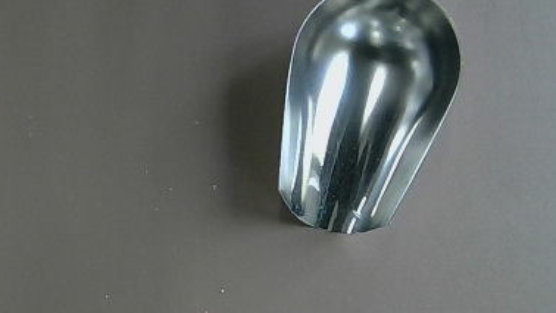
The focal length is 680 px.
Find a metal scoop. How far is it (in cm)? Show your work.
Position in the image: (375, 53)
Edge pixels: (307, 20), (457, 41)
Apparent size = √((457 - 307)² + (41 - 20)²) = 151 px
True size ≈ 8.5 cm
Depth = focal length · true size / apparent size = 680 · 8.5 / 151 = 38.3 cm
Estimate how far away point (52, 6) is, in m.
0.44
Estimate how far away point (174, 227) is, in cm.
41.7
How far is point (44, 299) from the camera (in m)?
0.41
